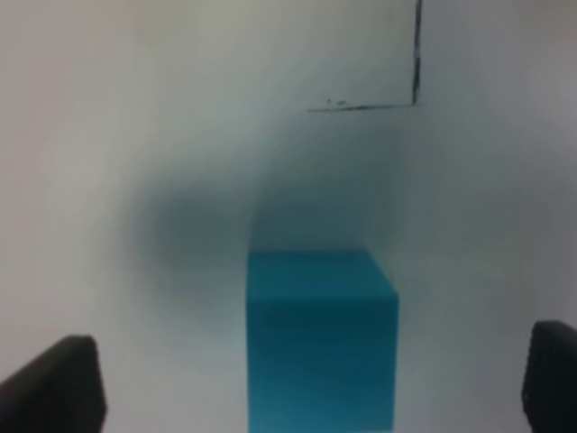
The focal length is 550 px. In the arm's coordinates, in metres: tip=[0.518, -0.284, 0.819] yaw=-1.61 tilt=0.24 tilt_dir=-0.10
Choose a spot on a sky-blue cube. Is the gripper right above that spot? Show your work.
Sky-blue cube: pixel (320, 324)
Spot straight below the gripper: (296, 323)
Error right in the image ≈ 0.006 m
Error up in the image ≈ 0.000 m
Image right, in the arm's axes = (cos(yaw), sin(yaw)) = (cos(-1.61), sin(-1.61)) = (-0.039, -0.999)
Image up, in the arm's axes = (-sin(yaw), cos(yaw)) = (0.999, -0.039)
Move = error right × image right + error up × image up = 0.006 × (-0.039, -0.999) + 0.000 × (0.999, -0.039) = (0.000, -0.006) m
New position = tip + move = (0.518, -0.284) + (0.000, -0.006) = (0.518, -0.290) m
Distance to move = √(0.000² + (-0.006)²) = 0.006 m
Lined up (within 0.02 m)? 0.006 < 0.02, so yes
